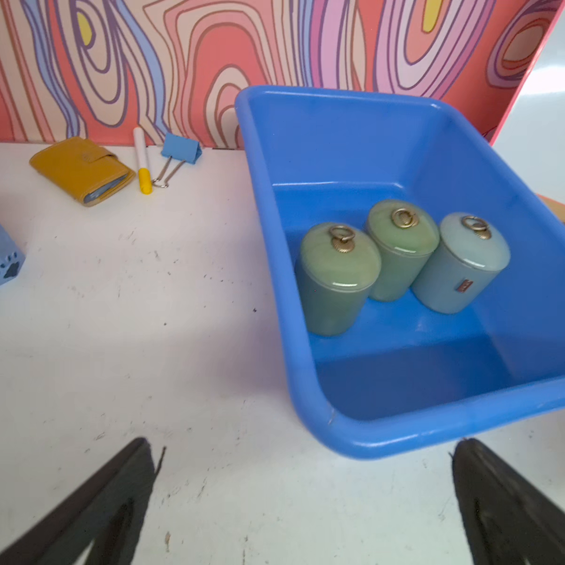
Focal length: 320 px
[request] An arrow in the image starts at the grey-blue tea canister @ (x=472, y=255) and ends at the yellow wallet. Ignoring vertical movement, which way does it point, left or right?
[reply] left
[request] Scanning the photo from the right edge inward, does the green canister @ (x=336, y=267) show up later than the yellow wallet?
[reply] no
[request] If the image were mistakenly rotated 180 degrees, which side of centre would the blue basket @ (x=424, y=377) land on, right or left?
[reply] left
[request] Suppose I mirror this picture across its vertical axis. Would the grey-blue tea canister @ (x=472, y=255) then appear on the right or left?
[reply] left
[request] For someone facing the lens head-on, which arm, right or left, would have to reach across their body to touch the blue basket @ (x=424, y=377)?
[reply] right
